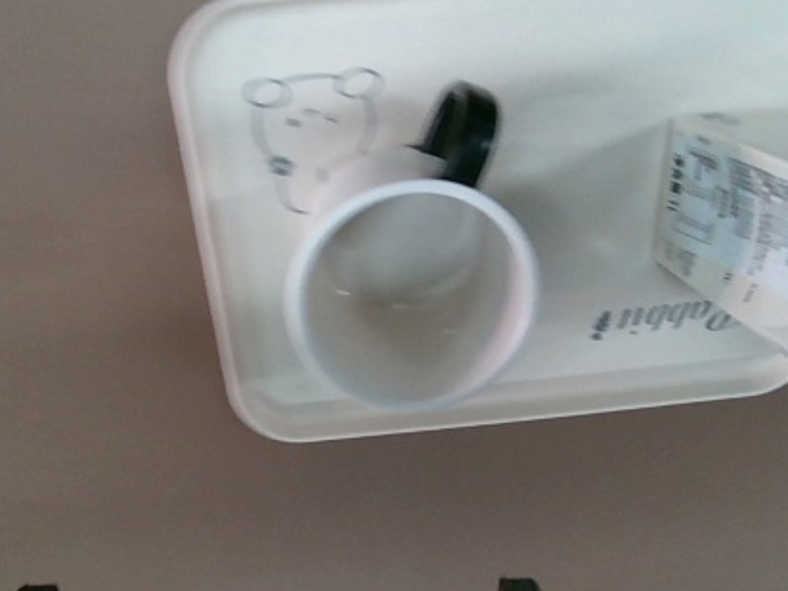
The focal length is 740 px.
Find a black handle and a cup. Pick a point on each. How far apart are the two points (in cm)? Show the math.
Black handle: at (463, 127), depth ≈ 27.4 cm
Cup: at (412, 276), depth ≈ 37.0 cm
Offset across the image ≈ 5.1 cm
Depth offset = 37.0 - 27.4 = 9.6 cm
Straight-line distance = sqrt(offset across the image^2 + depth offset^2) = sqrt(5.1^2 + 9.6^2) = 10.9 cm
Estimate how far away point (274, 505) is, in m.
0.42
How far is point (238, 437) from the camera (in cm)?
40.5
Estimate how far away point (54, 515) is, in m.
0.42
